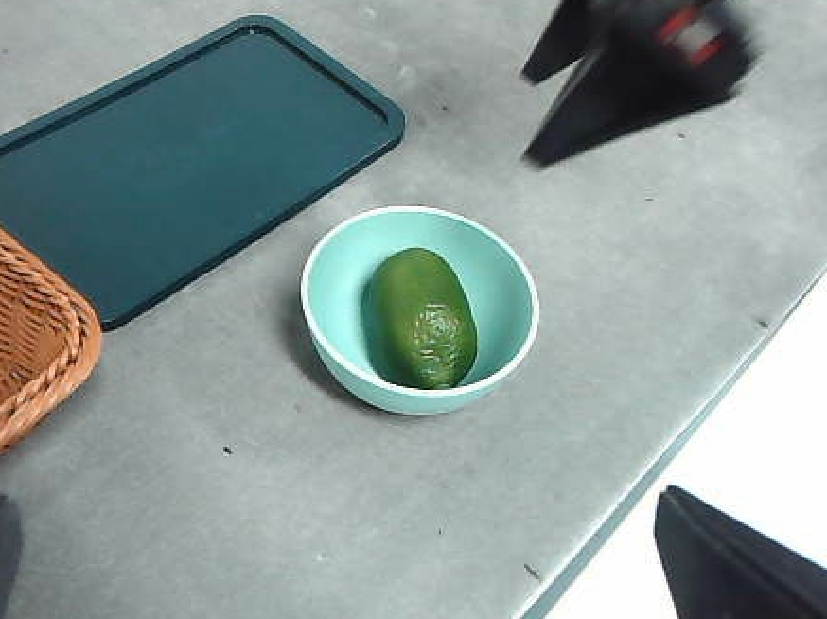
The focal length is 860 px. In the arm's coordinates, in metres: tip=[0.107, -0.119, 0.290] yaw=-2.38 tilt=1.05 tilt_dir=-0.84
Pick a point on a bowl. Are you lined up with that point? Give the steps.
Bowl: at (339, 356)
Spot straight below the gripper: below the picture
Offset right in the picture ~ 0.008 m
Offset up in the picture ~ 0.195 m
Picture right, in the arm's axes = (cos(yaw), sin(yaw)) = (cos(-2.38), sin(-2.38)) = (-0.724, -0.690)
Picture up, in the arm's axes = (-sin(yaw), cos(yaw)) = (0.690, -0.724)
Move = offset right * picture right + offset up * picture up = 0.008 * (-0.724, -0.690) + 0.195 * (0.690, -0.724) = (0.129, -0.147) m
Goal = tip + move = (0.107, -0.119) + (0.129, -0.147) = (0.236, -0.266) m
Length of the move = sqrt(0.129**2 + (-0.147)**2) = 0.196 m
Lined up (within 0.02 m)? 0.196 >= 0.02, so no
